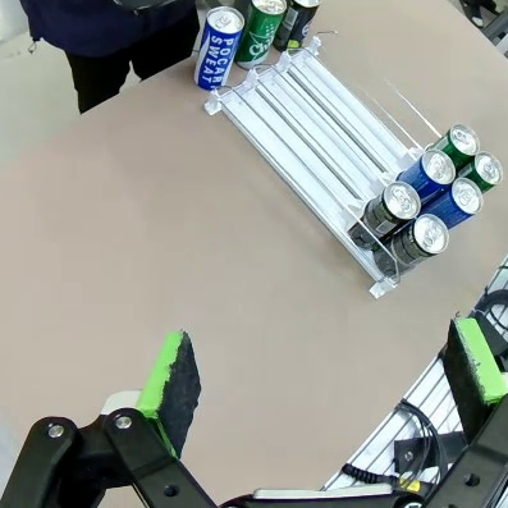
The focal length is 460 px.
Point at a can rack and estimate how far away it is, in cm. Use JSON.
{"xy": [333, 150], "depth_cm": 70.9}
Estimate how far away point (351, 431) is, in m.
0.552
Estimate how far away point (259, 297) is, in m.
0.590
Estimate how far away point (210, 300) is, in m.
0.570
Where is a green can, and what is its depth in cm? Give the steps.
Position in the image: (461, 143)
Edges: (446, 132), (472, 158)
Size in pixels = √((472 - 446)² + (158 - 132)²) = 37 px
Real size ≈ 5.0 cm
Distance = focal length · real size / size in pixels = 460 · 5.0 / 37 = 62.2 cm
